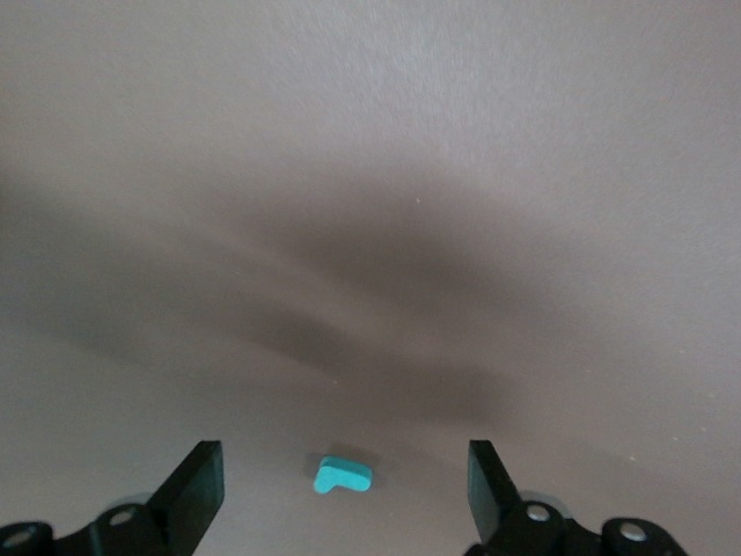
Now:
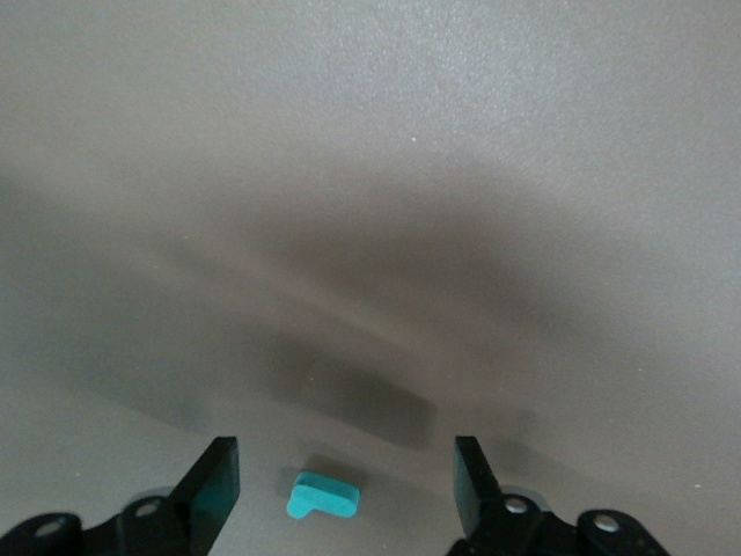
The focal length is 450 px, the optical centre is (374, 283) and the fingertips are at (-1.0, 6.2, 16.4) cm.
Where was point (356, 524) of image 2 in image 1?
[370, 496]
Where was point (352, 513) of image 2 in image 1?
[367, 487]
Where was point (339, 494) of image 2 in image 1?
[357, 471]
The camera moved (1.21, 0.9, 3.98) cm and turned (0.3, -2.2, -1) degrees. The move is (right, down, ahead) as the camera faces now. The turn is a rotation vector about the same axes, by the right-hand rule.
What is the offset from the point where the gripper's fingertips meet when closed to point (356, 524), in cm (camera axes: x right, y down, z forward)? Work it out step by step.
Match in image 1: (370, 496)
Lens distortion: small
Without the rotation = (370, 496) rotated by (-0.3, 2.2, 1) degrees = (384, 499)
Shift in x = 384 - 356 = 28 px
Pixels from centre = 384 - 374 = 10 px
Depth = (focal length × move right - pixels from centre × move ahead) / shift = (450 × 1.21 - 10 × 3.98) / 28 = (544.5 - 39.8) / 28 = 504.7 / 28 = 18.0 cm
Right of the camera = (x - centre x) × depth / focal length = (356 - 374) × 18.0 / 450 = -0.7 cm
Down from the camera = (y - centre y) × depth / focal length = (524 - 283) × 18.0 / 450 = 9.6 cm
From the fingertips = (right, down, depth) - fingertips = (-0.7, 9.6, 18.0) - (-1.0, 6.2, 16.4) = (0.3, 3.4, 1.6) cm
Between the fingers? no
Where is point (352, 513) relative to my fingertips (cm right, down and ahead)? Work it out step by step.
Match in image 1: (367, 487)
Lens distortion: small
Without the rotation = (367, 487) rotated by (-0.3, 2.2, 1) degrees = (381, 490)
Shift in x = 381 - 352 = 29 px
Pixels from centre = 381 - 374 = 7 px
Depth = (focal length × move right - pixels from centre × move ahead) / shift = (450 × 1.21 - 7 × 3.98) / 29 = (544.5 - 27.86) / 29 = 516.64 / 29 = 17.8 cm
Right of the camera = (x - centre x) × depth / focal length = (352 - 374) × 17.8 / 450 = -0.9 cm
Down from the camera = (y - centre y) × depth / focal length = (513 - 283) × 17.8 / 450 = 9.1 cm
From the fingertips = (right, down, depth) - fingertips = (-0.9, 9.1, 17.8) - (-1.0, 6.2, 16.4) = (0.1, 2.9, 1.4) cm
Between the fingers? no
